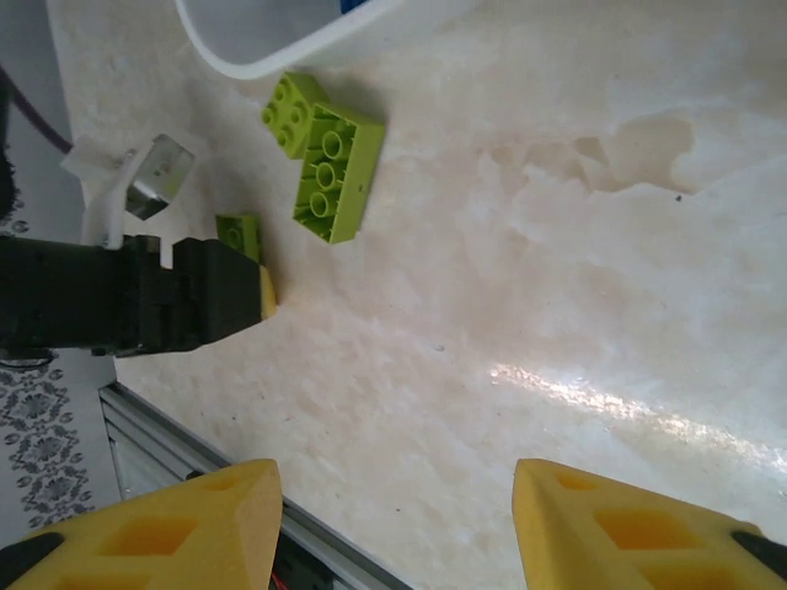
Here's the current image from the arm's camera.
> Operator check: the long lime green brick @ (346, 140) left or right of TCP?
Left.
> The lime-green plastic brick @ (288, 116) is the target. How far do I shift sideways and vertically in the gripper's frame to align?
5.5 centimetres to the left, 5.0 centimetres up.
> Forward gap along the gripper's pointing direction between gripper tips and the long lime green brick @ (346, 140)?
~17.6 centimetres.
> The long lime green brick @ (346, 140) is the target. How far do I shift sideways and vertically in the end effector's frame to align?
2.3 centimetres to the left, 4.0 centimetres up.
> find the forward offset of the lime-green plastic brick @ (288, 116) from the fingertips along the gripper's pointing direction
~19.9 centimetres.
